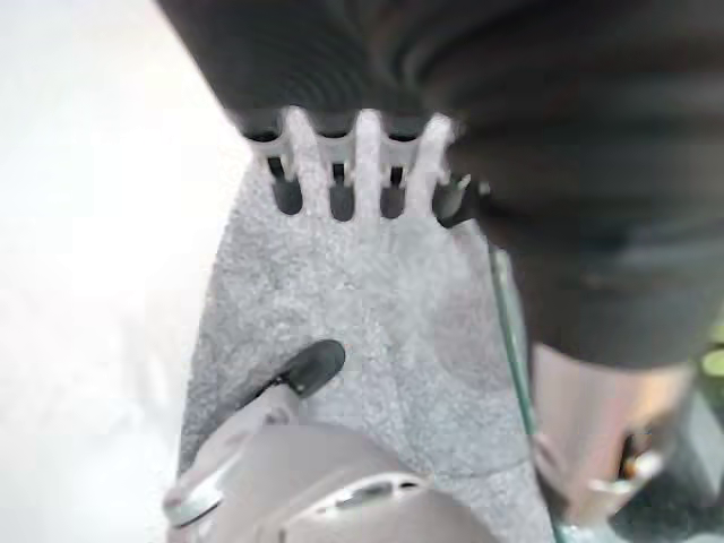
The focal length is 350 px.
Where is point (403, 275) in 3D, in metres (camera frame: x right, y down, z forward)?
(0.063, -0.032, 0.653)

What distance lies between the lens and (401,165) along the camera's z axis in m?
0.164

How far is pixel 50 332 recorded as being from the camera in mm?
637

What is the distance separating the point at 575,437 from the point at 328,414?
548 millimetres

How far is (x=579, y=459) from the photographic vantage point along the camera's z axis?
0.377ft

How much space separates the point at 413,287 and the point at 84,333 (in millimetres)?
597

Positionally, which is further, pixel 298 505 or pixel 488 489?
pixel 488 489

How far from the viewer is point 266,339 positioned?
576 millimetres

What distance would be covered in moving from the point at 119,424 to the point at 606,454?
0.757 meters

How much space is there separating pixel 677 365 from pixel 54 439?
864mm

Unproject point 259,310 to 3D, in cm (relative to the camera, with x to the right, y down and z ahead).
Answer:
(-18.1, 2.9, 58.8)

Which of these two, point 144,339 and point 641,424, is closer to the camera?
point 641,424

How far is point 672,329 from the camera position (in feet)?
0.216

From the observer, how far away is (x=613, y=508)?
0.127 m

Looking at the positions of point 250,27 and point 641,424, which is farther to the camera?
point 641,424

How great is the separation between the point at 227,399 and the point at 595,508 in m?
0.558

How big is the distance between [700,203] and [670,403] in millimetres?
72

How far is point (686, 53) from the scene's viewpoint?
32 millimetres

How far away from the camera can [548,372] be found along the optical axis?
0.099 metres

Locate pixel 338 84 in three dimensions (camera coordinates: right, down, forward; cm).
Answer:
(-0.5, -3.8, 6.4)

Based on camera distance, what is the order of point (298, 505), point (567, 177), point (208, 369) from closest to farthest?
point (567, 177) < point (298, 505) < point (208, 369)

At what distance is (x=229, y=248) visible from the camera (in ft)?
2.088

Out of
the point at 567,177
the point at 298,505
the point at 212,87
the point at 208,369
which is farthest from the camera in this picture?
the point at 208,369
